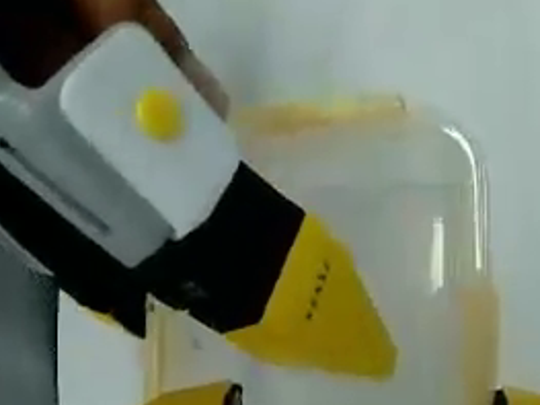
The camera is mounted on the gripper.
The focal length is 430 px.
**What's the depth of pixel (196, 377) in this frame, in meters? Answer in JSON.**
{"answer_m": 0.222}

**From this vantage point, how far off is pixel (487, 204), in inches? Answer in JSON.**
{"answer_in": 7.0}

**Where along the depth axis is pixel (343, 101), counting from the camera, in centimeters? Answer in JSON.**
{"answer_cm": 21.9}

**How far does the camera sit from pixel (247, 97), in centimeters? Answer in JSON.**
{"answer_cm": 24.7}

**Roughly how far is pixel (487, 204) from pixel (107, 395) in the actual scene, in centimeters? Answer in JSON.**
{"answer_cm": 25.0}

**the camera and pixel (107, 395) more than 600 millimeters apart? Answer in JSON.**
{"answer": false}

